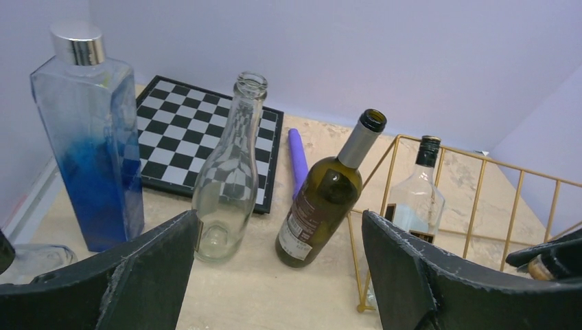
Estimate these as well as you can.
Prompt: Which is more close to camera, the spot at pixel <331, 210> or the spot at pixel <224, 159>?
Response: The spot at pixel <224, 159>

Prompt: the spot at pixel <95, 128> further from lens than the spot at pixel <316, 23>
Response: No

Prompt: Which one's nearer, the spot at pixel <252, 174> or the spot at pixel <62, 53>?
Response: The spot at pixel <62, 53>

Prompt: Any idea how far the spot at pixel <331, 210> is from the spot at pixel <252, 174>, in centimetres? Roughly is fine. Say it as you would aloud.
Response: Eleven centimetres

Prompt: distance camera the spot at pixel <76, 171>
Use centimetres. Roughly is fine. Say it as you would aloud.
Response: Twenty-nine centimetres

